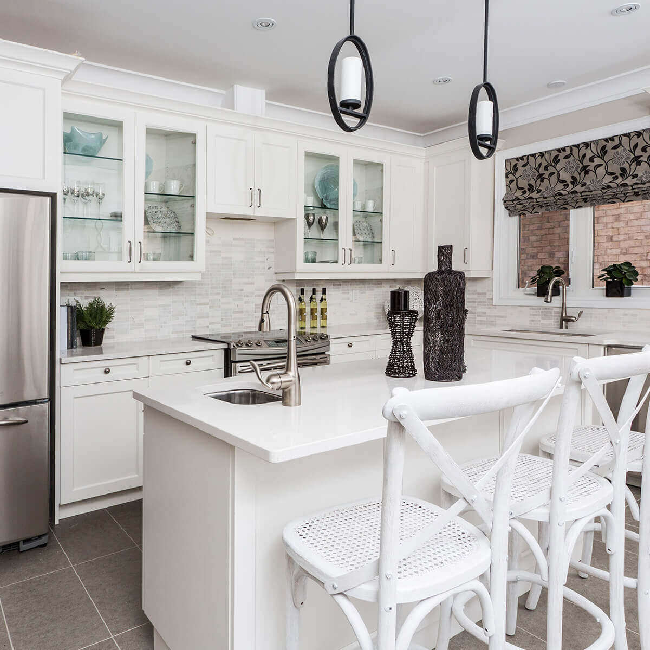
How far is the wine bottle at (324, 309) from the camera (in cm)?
443.4
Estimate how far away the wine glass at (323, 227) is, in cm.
415.6
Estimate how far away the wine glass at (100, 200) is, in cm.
317.0
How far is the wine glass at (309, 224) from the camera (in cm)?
408.6
